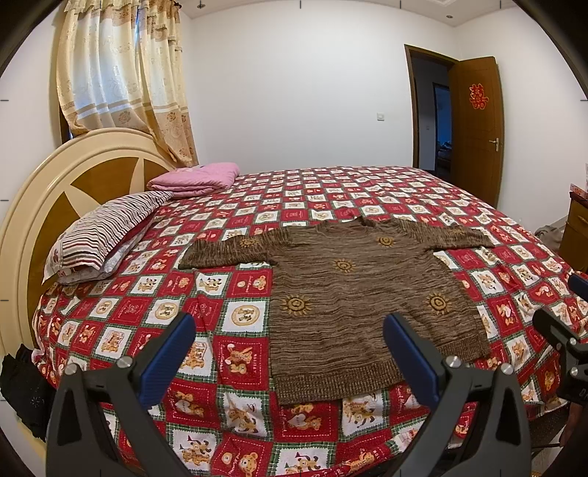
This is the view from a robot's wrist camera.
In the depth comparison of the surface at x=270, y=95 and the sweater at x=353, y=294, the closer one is the sweater at x=353, y=294.
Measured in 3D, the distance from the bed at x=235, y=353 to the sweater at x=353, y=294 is 23.4cm.
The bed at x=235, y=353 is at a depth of 32.0cm.
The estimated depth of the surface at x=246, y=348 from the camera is 33.0cm.
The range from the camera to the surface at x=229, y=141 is 209.4cm.
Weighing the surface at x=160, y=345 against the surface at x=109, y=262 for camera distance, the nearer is the surface at x=160, y=345.
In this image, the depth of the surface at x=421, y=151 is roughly 354.3cm.
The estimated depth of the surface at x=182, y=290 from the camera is 45.2cm.
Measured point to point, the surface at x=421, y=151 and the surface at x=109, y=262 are 483.7cm apart.
